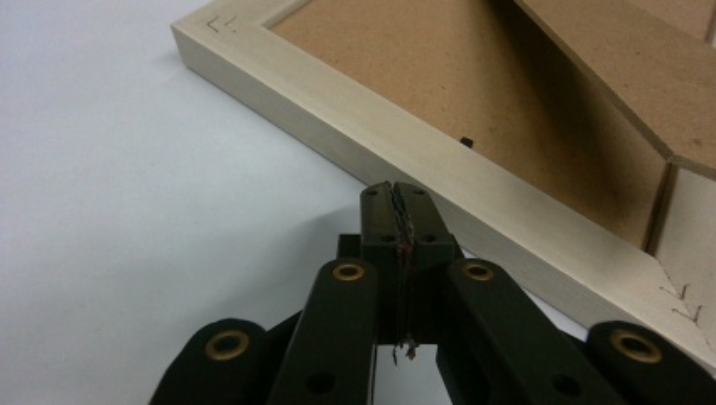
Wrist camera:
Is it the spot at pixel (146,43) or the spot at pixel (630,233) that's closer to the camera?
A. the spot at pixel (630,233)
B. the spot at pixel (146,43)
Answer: A. the spot at pixel (630,233)
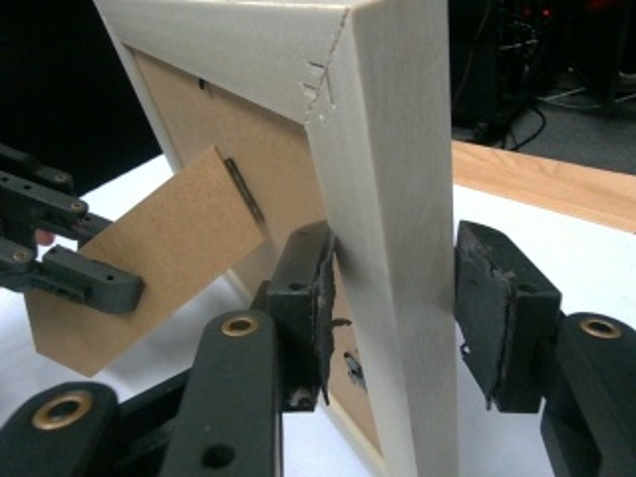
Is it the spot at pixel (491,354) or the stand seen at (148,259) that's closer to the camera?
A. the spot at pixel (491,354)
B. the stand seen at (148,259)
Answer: A. the spot at pixel (491,354)
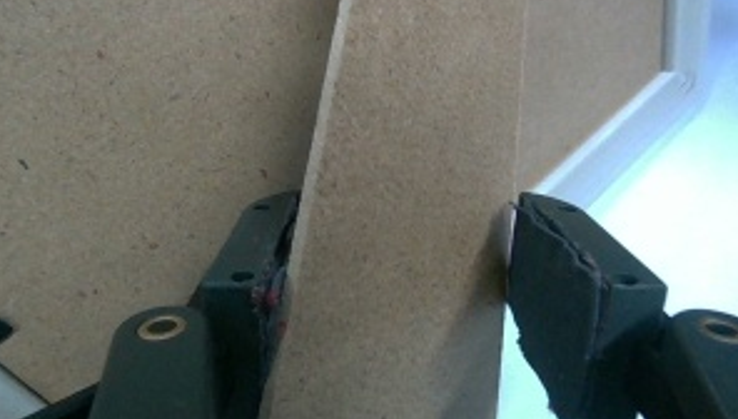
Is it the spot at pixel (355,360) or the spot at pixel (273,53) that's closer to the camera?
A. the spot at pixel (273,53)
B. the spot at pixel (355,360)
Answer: B. the spot at pixel (355,360)
